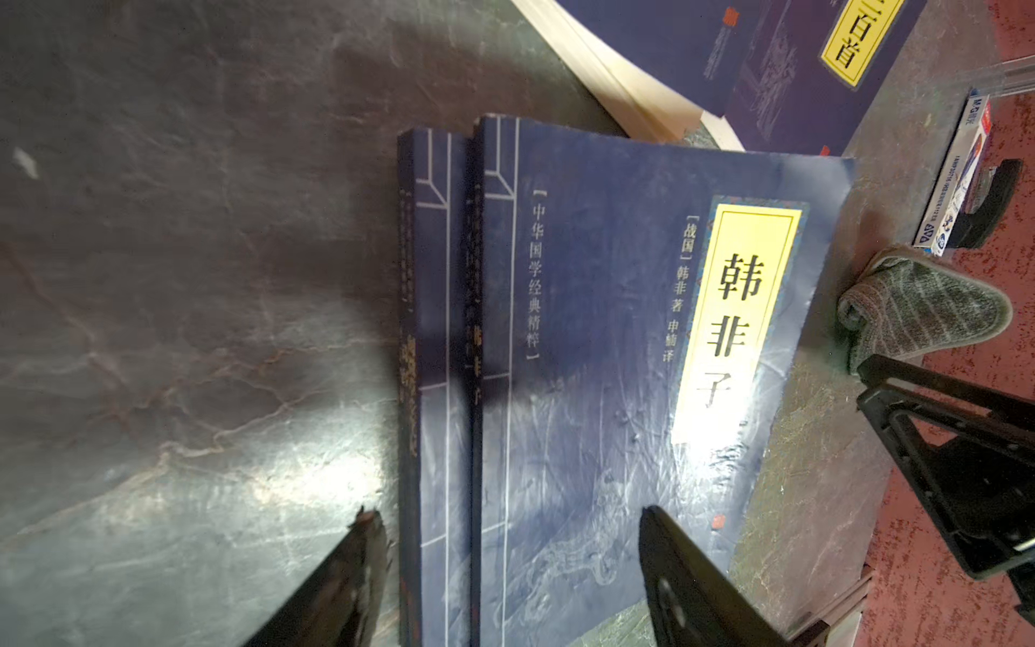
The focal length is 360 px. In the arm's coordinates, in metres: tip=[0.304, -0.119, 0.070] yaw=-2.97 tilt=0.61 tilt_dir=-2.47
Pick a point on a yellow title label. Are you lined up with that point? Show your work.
Yellow title label: at (736, 313)
Where the gripper would land, going straight down: (482, 487)
Error right in the picture ≈ 0.096 m
Error up in the picture ≈ 0.044 m
Picture right, in the arm's axes = (cos(yaw), sin(yaw)) = (cos(-2.97), sin(-2.97)) = (-0.985, -0.171)
Picture up, in the arm's axes = (-sin(yaw), cos(yaw)) = (0.171, -0.985)
Move = error right * picture right + error up * picture up = 0.096 * (-0.985, -0.171) + 0.044 * (0.171, -0.985) = (-0.087, -0.060) m
New position = tip + move = (0.304, -0.119) + (-0.087, -0.060) = (0.217, -0.179) m
Distance to move = sqrt((-0.087)^2 + (-0.060)^2) = 0.106 m
Lined up (within 0.02 m)? 0.106 >= 0.02, so no
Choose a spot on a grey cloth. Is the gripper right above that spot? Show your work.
Grey cloth: at (923, 305)
Where the gripper would land, going straight down: (482, 487)
Error right in the picture ≈ 0.438 m
Error up in the picture ≈ 0.017 m
Picture right, in the arm's axes = (cos(yaw), sin(yaw)) = (cos(-2.97), sin(-2.97)) = (-0.985, -0.171)
Picture up, in the arm's axes = (-sin(yaw), cos(yaw)) = (0.171, -0.985)
Move = error right * picture right + error up * picture up = 0.438 * (-0.985, -0.171) + 0.017 * (0.171, -0.985) = (-0.429, -0.092) m
New position = tip + move = (0.304, -0.119) + (-0.429, -0.092) = (-0.125, -0.211) m
Distance to move = sqrt((-0.429)^2 + (-0.092)^2) = 0.439 m
Lined up (within 0.02 m)? 0.439 >= 0.02, so no
